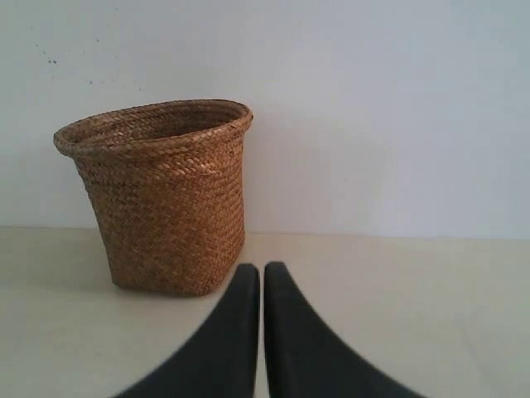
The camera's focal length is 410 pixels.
Please say if the basket at pixel (166, 198) is on the left or right of the tool.
left
From the tips of the fingers, how far forward along the approach axis is the basket at pixel (166, 198) (cm)? A rough figure will do.
34 centimetres
